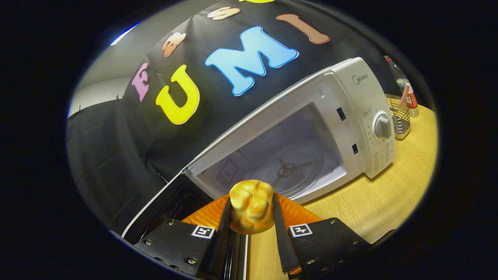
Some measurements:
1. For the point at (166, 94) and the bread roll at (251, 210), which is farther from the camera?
the point at (166, 94)
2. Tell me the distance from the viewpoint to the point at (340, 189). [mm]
201 mm
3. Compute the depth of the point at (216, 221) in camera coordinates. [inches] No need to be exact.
3 in
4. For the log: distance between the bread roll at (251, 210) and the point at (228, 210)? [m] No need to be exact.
0.02 m
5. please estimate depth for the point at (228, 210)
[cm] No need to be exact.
11 cm
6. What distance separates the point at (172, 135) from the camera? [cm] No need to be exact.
63 cm
